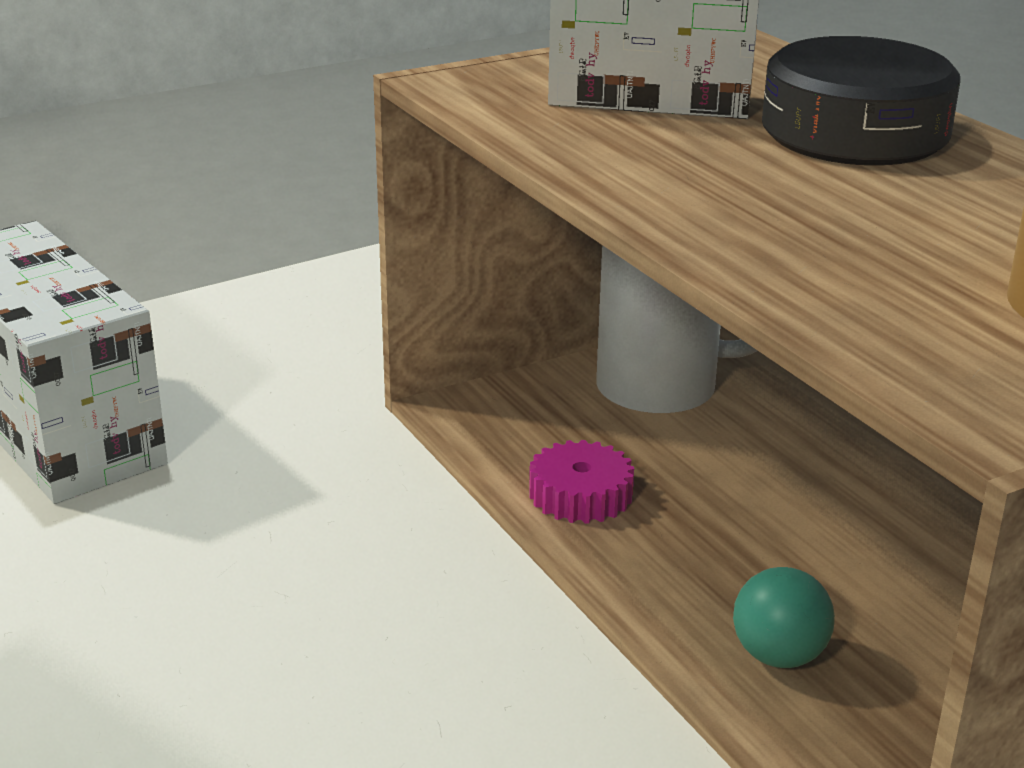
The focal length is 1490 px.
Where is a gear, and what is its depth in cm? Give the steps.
Pixel: (581, 481)
Opposite edges: (530, 478), (632, 484)
Size in pixels = √((632 − 530)² + (484 − 478)²) = 102 px
Actual size ≈ 5.0 cm
Depth = focal length × actual size / size in pixels = 1490 × 5.0 / 102 = 73.0 cm
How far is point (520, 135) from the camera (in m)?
0.681
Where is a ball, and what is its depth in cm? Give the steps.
Pixel: (784, 617)
Opposite edges: (748, 581), (819, 652)
Size in pixels = √((819 − 748)² + (652 − 581)²) = 100 px
Actual size ≈ 4.1 cm
Depth = focal length × actual size / size in pixels = 1490 × 4.1 / 100 = 61.1 cm
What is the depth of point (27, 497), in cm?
76.6
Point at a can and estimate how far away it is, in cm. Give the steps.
Pixel: (860, 100)
Opposite edges: (765, 91), (955, 110)
Size in pixels = √((955 − 765)² + (110 − 91)²) = 191 px
Actual size ≈ 8.3 cm
Depth = focal length × actual size / size in pixels = 1490 × 8.3 / 191 = 64.7 cm
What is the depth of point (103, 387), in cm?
75.1
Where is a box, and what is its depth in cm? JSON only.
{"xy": [73, 369], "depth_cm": 73.6}
